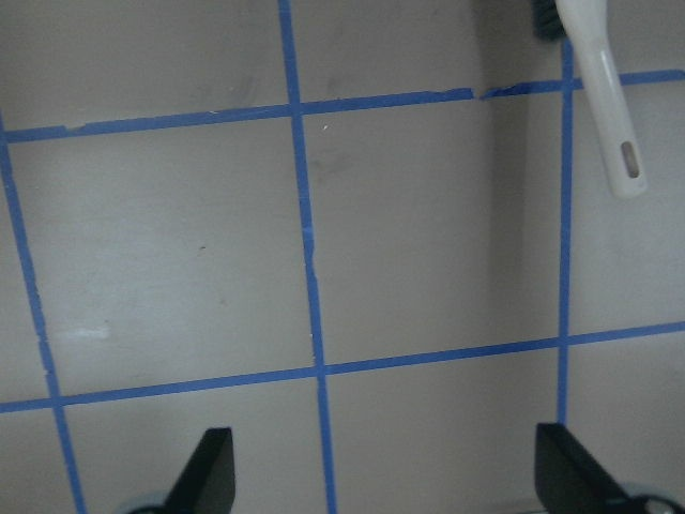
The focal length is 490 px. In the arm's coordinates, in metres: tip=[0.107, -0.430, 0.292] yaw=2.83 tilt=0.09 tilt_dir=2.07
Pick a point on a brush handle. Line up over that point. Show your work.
Brush handle: at (583, 16)
Where the gripper would land: (338, 271)
Error right in the picture ≈ 0.185 m
Error up in the picture ≈ 0.201 m
Picture right, in the arm's axes = (cos(yaw), sin(yaw)) = (cos(2.83), sin(2.83)) = (-0.952, 0.307)
Picture up, in the arm's axes = (-sin(yaw), cos(yaw)) = (-0.307, -0.952)
Move = error right × picture right + error up × picture up = 0.185 × (-0.952, 0.307) + 0.201 × (-0.307, -0.952) = (-0.238, -0.135) m
Goal = tip + move = (0.107, -0.430) + (-0.238, -0.135) = (-0.131, -0.565) m
Length of the move = √((-0.238)² + (-0.135)²) = 0.274 m
Lined up before moving (within 0.02 m)? 0.274 ≥ 0.02, so no
